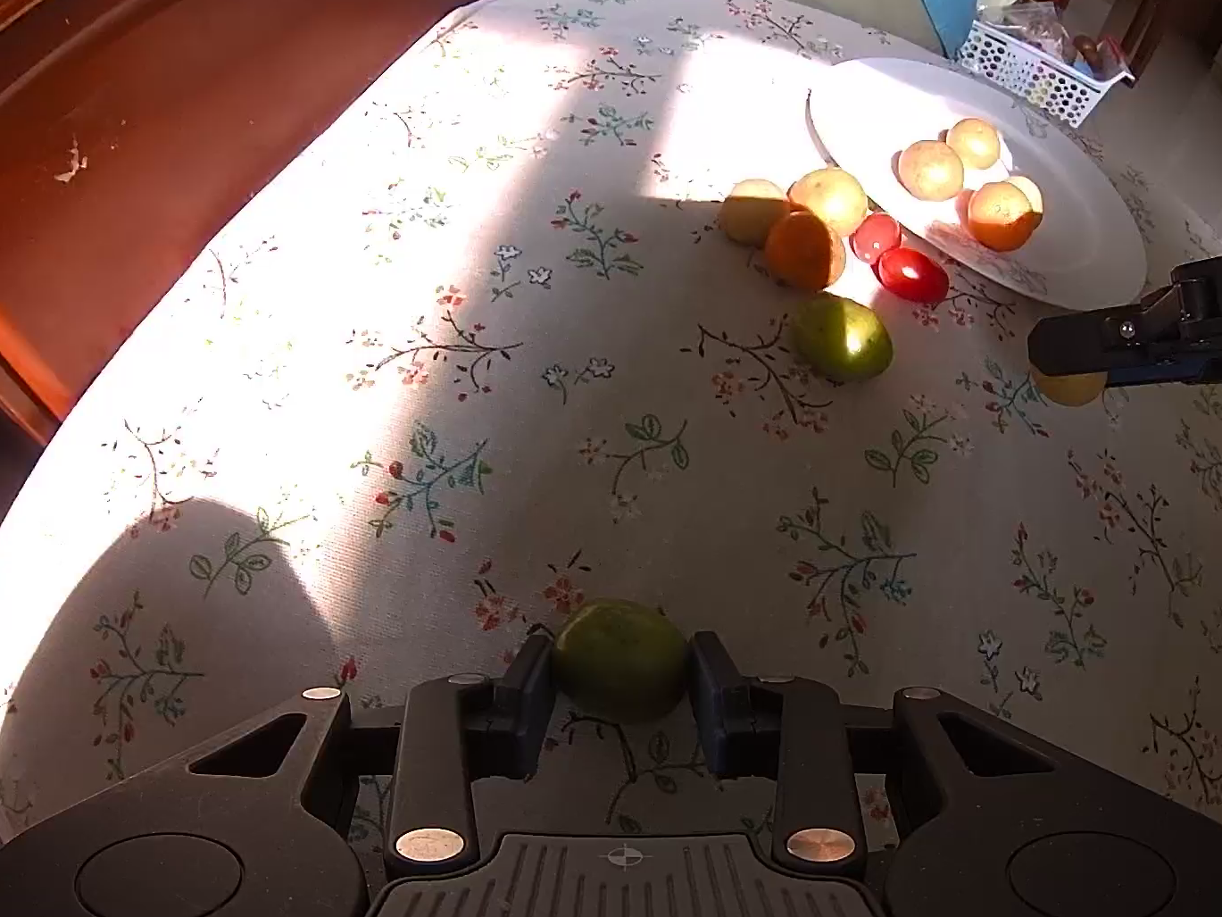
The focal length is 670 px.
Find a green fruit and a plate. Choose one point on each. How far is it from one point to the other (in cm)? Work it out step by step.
Green fruit: at (618, 661), depth ≈ 13.9 cm
Plate: at (1084, 258), depth ≈ 27.0 cm
Offset across the image ≈ 28.5 cm
Depth offset = 27.0 - 13.9 = 13.1 cm
Total distance = √(offset across the image² + depth offset²) = √(28.5² + 13.1²) = 31.4 cm
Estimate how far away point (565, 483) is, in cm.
19.7
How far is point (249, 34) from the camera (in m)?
0.203
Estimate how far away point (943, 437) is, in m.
0.216
